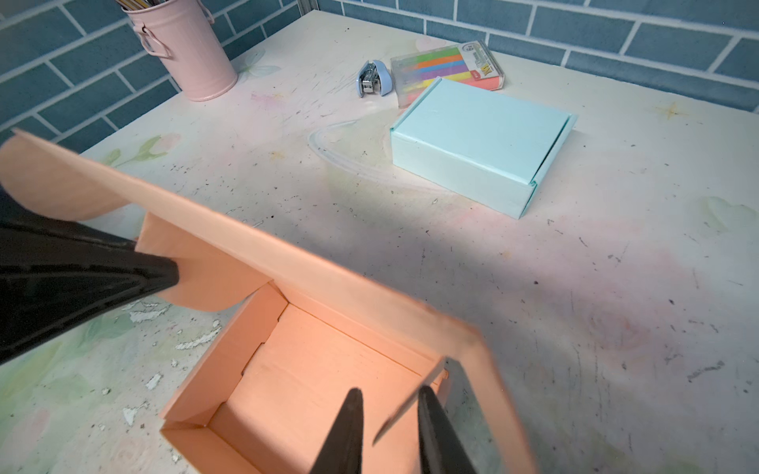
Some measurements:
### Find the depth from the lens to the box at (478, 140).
25.7 centimeters

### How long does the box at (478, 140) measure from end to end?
15.4 centimeters

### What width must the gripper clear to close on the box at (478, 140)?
11.0 centimeters

